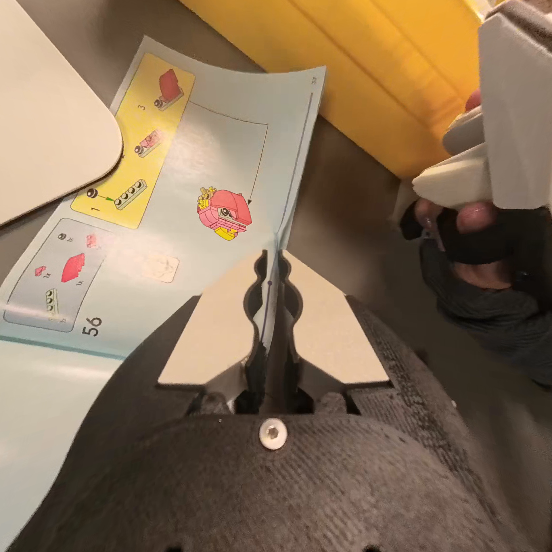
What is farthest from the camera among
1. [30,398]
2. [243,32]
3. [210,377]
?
[243,32]

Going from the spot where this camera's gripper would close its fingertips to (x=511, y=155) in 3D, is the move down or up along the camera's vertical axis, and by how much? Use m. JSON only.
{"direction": "up", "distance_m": 0.029}

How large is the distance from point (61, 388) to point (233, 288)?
3.36 inches

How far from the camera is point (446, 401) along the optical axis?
0.060 metres

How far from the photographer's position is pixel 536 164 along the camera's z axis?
8.2cm

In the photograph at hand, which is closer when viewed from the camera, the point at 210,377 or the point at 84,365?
the point at 210,377

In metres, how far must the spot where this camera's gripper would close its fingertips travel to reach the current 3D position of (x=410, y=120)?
0.136

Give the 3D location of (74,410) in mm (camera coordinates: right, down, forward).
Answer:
(-86, 57, 99)

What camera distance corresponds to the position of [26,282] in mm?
99

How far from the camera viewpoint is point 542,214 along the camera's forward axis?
0.293ft

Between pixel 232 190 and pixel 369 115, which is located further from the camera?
pixel 369 115

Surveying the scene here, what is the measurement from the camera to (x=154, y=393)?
0.061 meters

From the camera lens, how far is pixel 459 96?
0.140m

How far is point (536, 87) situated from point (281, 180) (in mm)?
126

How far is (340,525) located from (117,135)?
181 mm

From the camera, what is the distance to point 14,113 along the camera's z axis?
114 mm

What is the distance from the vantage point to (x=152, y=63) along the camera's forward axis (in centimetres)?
14.7

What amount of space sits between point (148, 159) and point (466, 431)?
7.10 inches

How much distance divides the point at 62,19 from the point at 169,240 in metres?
0.138

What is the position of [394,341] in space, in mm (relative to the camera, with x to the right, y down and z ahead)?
(39, 22, 77)

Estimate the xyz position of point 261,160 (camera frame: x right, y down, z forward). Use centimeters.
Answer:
(-1.1, -8.3, 16.7)

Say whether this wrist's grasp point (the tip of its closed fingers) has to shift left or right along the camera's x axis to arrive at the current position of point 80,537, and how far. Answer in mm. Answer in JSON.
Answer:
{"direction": "left", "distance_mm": 32}

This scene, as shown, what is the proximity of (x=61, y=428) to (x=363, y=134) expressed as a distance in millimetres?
262

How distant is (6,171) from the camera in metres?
0.109

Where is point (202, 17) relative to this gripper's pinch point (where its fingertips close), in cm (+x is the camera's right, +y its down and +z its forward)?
(-5.2, -16.6, 1.0)

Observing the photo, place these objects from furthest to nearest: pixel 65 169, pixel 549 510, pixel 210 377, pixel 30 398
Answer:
pixel 549 510 > pixel 65 169 > pixel 30 398 > pixel 210 377

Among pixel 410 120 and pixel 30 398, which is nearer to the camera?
pixel 30 398
